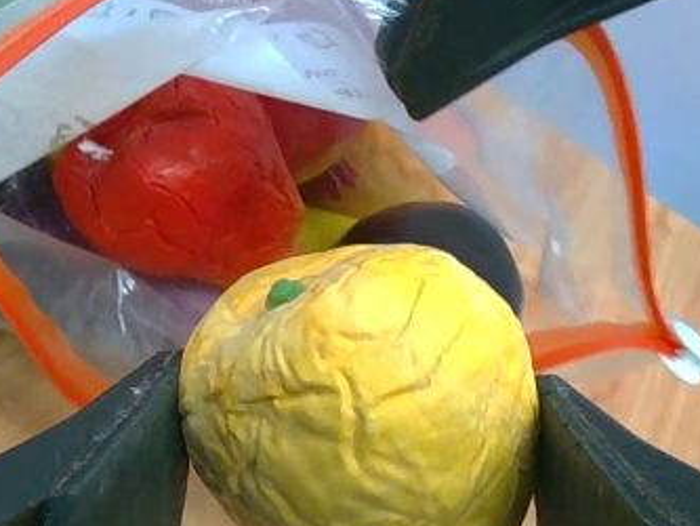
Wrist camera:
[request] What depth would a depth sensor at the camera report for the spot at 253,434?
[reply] Its depth is about 4.6 in.
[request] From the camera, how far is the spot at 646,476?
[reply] The depth is 3.7 in.
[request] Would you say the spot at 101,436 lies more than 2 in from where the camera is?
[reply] Yes
